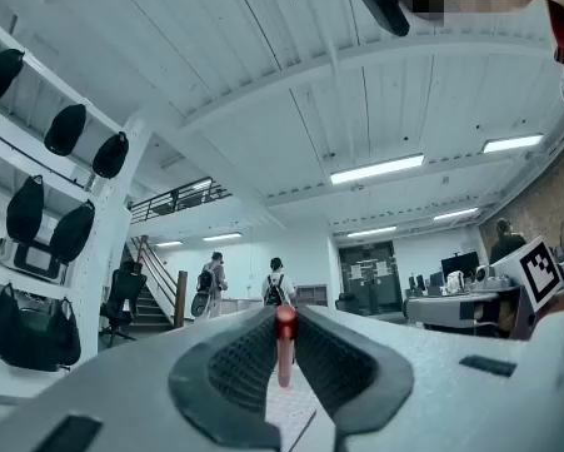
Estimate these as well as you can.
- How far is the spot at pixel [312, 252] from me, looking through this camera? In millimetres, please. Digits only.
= 4367
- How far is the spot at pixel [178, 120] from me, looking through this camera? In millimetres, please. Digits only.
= 1744
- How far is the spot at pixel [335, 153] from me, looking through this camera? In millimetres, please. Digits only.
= 2508
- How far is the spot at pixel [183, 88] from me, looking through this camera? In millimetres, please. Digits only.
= 1491
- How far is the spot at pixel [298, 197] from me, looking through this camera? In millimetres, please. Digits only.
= 3385
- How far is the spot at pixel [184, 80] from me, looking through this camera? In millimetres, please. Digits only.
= 1421
